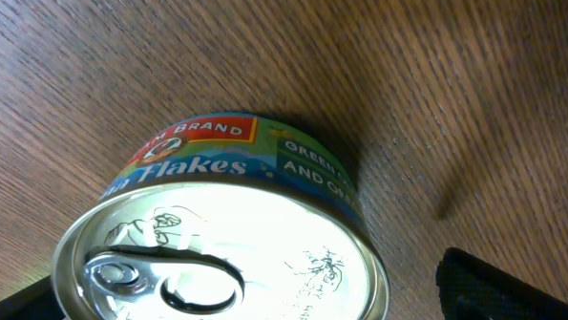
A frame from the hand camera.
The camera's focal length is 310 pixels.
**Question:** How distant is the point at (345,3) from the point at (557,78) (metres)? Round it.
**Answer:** Looks like 0.06 metres.

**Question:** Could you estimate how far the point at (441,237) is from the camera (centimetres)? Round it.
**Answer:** 11 centimetres from the camera.

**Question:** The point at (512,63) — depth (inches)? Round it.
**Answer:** Close to 3 inches.

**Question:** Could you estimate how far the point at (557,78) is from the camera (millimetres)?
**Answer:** Roughly 79 millimetres.

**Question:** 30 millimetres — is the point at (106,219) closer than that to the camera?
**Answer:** No

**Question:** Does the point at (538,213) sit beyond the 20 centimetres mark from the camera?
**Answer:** No

